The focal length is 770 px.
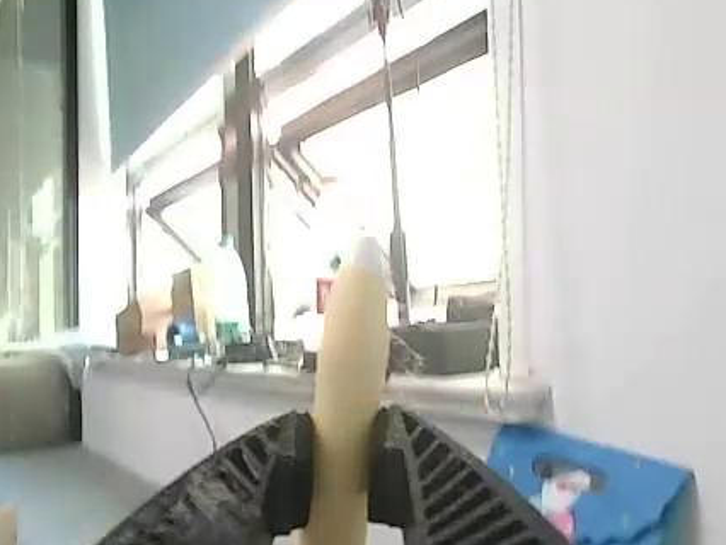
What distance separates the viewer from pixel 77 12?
2831 mm

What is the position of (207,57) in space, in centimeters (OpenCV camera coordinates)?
(-31.9, -44.2, 159.7)

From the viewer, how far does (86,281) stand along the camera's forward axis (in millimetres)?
2664

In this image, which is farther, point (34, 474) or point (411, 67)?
point (34, 474)

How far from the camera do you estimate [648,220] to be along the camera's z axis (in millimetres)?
575

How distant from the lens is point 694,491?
0.53 m

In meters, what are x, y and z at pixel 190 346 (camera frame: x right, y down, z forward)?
(-0.342, 0.147, 1.538)

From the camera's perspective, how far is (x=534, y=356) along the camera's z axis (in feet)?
2.21

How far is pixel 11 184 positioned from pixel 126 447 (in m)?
1.23

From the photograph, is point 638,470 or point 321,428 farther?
point 638,470

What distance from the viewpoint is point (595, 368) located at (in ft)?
2.01

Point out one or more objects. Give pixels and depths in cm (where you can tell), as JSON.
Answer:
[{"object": "white wall", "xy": [718, 210], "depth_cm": 52.3}, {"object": "window", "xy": [345, 123]}]

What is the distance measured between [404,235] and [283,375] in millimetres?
260

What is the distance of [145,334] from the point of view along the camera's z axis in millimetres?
1857

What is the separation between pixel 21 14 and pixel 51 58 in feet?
0.59

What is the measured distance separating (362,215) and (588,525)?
24.04 inches

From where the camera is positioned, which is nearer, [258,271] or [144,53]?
[258,271]

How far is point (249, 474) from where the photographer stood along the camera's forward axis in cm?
11.1
